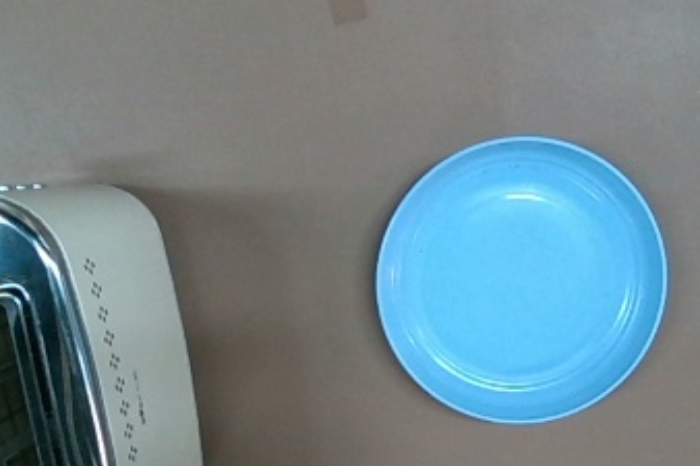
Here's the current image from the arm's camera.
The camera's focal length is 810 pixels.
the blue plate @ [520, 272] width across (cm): 19.9
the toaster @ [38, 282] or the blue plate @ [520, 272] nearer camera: toaster
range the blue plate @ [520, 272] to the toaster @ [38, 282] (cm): 31.5
